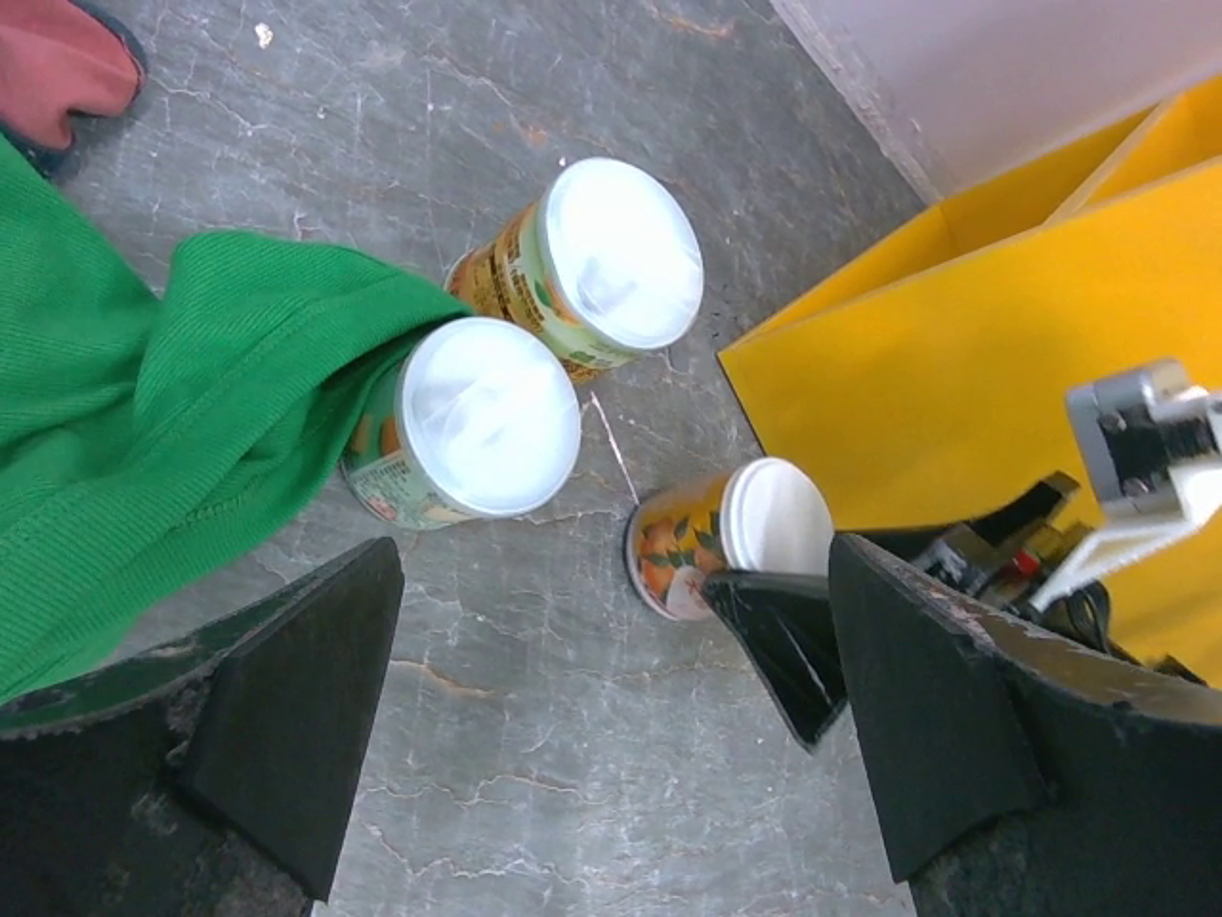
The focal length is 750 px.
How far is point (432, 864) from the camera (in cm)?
27.6
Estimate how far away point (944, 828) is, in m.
0.094
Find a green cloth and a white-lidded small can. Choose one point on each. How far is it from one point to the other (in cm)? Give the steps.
Green cloth: at (172, 425), depth ≈ 21.5 cm
White-lidded small can: at (596, 268), depth ≈ 27.1 cm
Offset in the image plane ≈ 13.5 cm
Depth offset = 27.1 - 21.5 = 5.6 cm
Straight-line distance = √(offset in the image plane² + depth offset²) = √(13.5² + 5.6²) = 14.6 cm
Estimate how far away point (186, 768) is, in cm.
7.7
